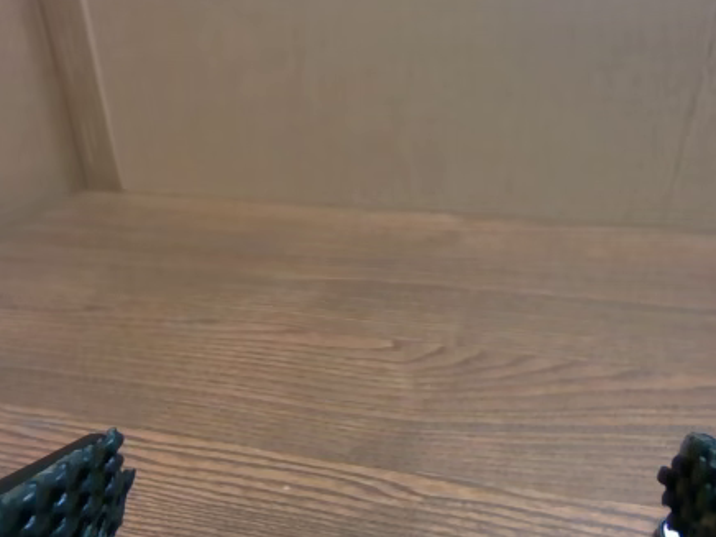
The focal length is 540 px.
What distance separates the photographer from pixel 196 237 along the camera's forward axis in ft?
1.944

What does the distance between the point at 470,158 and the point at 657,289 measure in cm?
23.8

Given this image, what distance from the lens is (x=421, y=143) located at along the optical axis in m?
0.597

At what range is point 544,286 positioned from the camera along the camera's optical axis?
1.549ft

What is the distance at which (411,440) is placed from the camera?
0.322 meters

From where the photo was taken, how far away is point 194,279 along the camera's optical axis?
1.663ft

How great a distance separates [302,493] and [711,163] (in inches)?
20.36

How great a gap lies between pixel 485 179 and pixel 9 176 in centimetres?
55.2

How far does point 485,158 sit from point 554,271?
0.161 metres

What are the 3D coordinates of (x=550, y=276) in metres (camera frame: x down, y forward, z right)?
(0.008, 0.486, 0.179)

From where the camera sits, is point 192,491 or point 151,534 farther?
point 192,491

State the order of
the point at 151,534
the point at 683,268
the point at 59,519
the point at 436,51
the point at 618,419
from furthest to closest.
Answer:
the point at 436,51 > the point at 683,268 > the point at 618,419 > the point at 151,534 > the point at 59,519

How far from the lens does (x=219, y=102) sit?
2.080 ft

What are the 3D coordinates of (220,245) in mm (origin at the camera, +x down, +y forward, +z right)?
(-24, 569, -144)

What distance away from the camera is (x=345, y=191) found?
2.113ft

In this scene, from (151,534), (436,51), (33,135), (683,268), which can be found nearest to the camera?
(151,534)

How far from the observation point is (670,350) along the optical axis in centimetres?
38.5

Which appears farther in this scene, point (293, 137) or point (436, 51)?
point (293, 137)

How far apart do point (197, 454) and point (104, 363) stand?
0.129 m

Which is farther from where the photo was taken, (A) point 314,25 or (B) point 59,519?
(A) point 314,25

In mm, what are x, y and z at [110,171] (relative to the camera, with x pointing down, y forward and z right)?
(-128, 716, -325)

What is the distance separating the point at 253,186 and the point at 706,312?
504mm

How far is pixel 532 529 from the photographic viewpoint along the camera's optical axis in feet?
0.869
